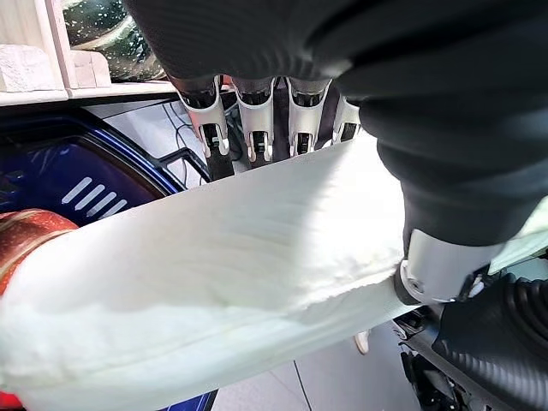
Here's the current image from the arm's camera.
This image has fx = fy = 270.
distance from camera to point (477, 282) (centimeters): 9
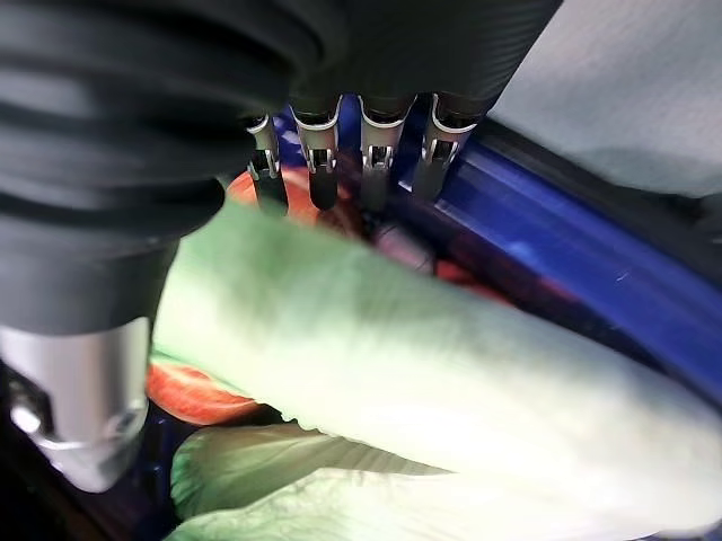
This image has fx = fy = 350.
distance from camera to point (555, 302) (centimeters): 15
